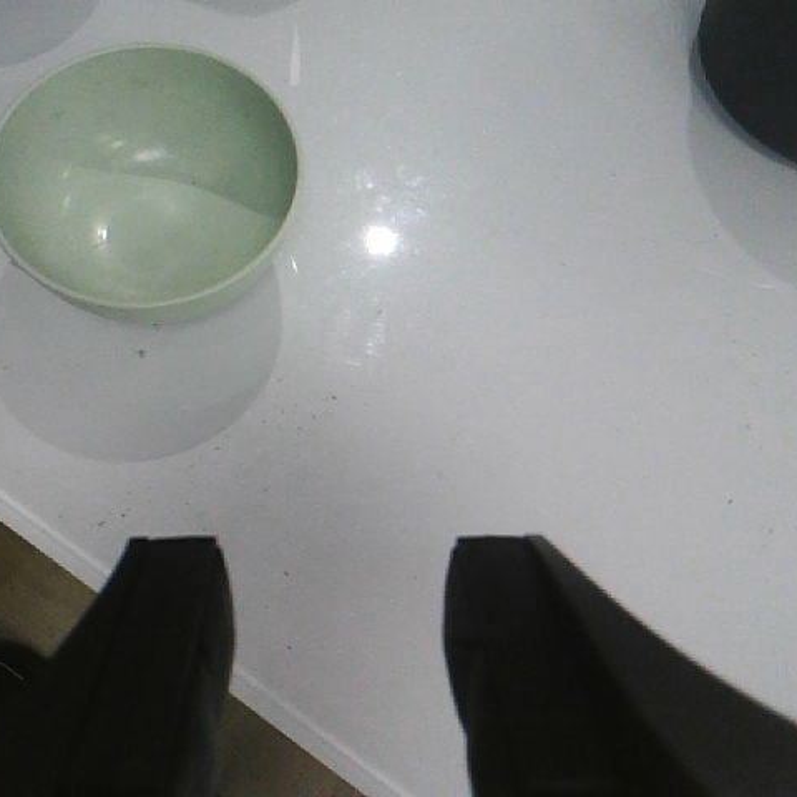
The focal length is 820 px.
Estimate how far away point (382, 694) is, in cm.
32.6
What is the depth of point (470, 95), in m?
0.450
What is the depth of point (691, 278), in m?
0.411
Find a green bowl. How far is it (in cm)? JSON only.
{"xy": [141, 178], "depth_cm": 41.4}
